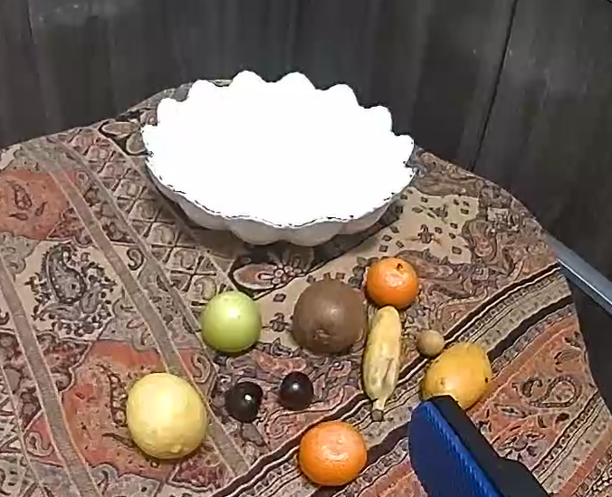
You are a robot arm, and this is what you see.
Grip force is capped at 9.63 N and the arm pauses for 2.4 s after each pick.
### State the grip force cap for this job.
The grip force cap is 9.63 N.

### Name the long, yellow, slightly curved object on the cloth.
It is a banana.

### How far does the camera sit from the spot at pixel (356,25)?
78.8 centimeters

### Do you think the lemon @ (167,415) or the patterned cloth @ (43,315) is closer to the camera?
The lemon

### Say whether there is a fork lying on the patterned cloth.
No, there isn't

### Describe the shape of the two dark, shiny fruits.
Small and round

